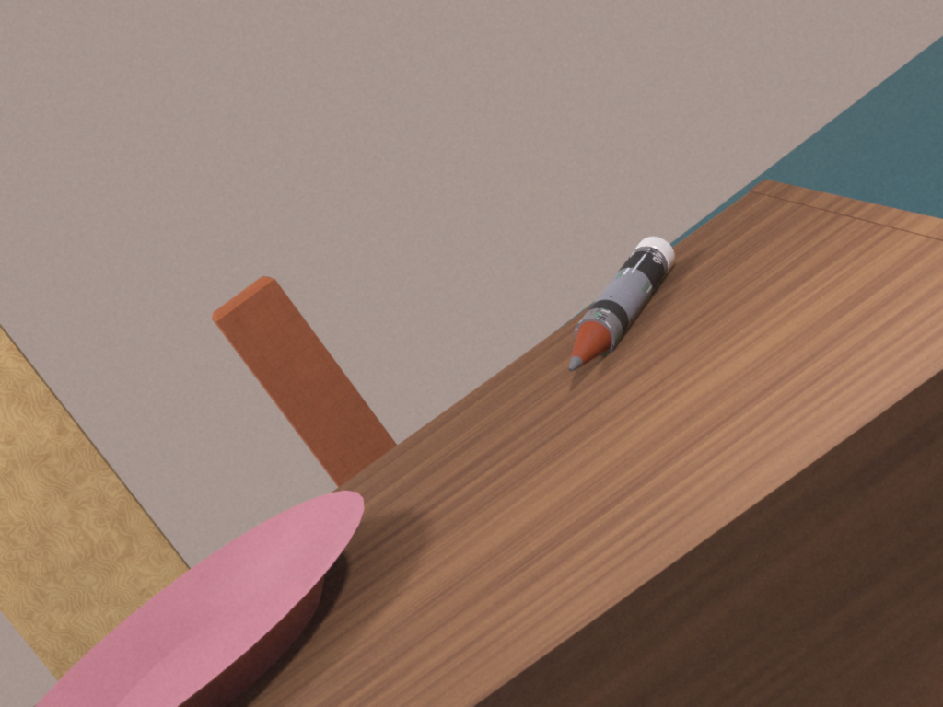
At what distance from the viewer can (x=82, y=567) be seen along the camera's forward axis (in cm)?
236.2

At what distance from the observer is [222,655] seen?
566 millimetres

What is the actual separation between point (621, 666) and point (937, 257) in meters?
0.149

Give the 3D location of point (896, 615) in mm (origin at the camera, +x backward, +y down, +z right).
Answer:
(-423, 61, 99)

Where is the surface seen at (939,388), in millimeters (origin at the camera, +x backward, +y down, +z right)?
(-415, 8, 107)

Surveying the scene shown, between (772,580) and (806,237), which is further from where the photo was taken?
(806,237)

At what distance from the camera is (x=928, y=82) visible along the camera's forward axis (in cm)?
485.0

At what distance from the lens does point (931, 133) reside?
4390 millimetres

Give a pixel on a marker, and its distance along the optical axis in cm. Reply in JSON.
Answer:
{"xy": [622, 301], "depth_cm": 61.6}

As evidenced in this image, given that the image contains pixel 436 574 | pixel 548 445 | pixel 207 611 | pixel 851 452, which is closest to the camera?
pixel 851 452

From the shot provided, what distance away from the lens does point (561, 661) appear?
0.415 metres

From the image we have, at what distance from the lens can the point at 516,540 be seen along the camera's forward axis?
0.498m

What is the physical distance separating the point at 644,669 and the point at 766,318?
0.149 metres

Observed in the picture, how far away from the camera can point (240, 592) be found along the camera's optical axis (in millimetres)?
612

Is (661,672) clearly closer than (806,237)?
Yes

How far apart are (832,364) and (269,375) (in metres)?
1.105

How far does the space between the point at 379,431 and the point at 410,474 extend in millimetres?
930

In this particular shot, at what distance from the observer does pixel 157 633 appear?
618mm
